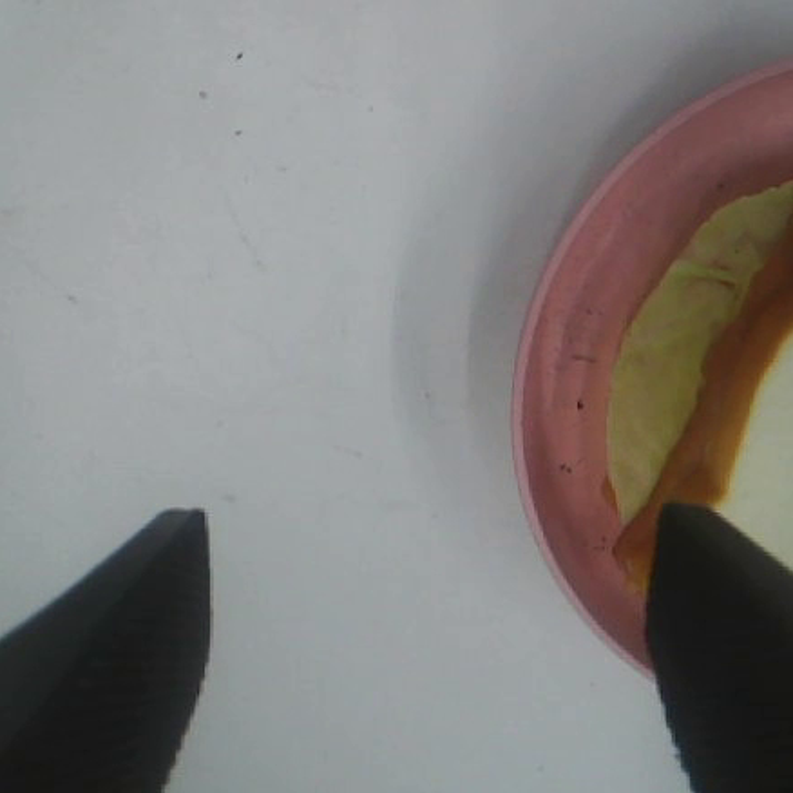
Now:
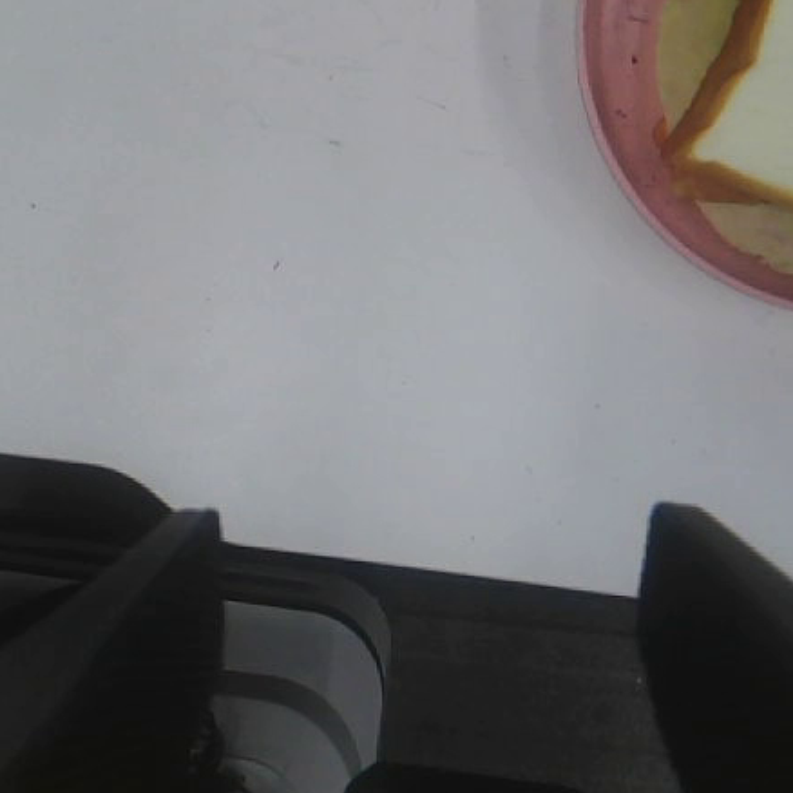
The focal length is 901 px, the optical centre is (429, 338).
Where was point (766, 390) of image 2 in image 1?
hidden
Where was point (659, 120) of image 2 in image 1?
[608, 483]
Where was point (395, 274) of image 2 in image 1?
[309, 644]
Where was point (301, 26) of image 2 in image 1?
[179, 364]
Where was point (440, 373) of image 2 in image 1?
[366, 748]
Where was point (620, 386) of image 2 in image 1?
[565, 750]
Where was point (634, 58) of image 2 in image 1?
[580, 403]
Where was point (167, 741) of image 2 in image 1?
on the gripper
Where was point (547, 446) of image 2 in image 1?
out of view
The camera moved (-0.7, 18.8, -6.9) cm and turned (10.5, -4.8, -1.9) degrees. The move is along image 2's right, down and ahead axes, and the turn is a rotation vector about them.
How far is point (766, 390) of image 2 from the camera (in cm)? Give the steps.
In image 1: hidden, so can't triangulate
Depth ≈ 35.7 cm
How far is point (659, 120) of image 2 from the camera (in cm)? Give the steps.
In image 1: (608, 483)
Lens distortion: small
With the camera's turn undone = (608, 483) rotated by (-10.5, 4.8, 1.9) degrees = (691, 672)
Shift in y = 672 − 120 = 552 px
Pixels from centre = 672 − 338 = 334 px
Depth = (focal length × move down − pixels from centre × move ahead) / shift = (901 × 18.8 − 334 × (-6.9)) / 552 = (16938.8 − (-2304.6)) / 552 = 19243.4 / 552 = 34.9 cm
